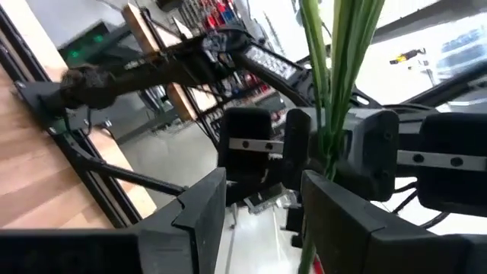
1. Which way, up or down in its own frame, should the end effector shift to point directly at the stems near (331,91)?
Up
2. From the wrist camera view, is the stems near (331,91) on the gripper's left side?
No
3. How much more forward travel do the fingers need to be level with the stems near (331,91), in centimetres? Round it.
Around 1 centimetre
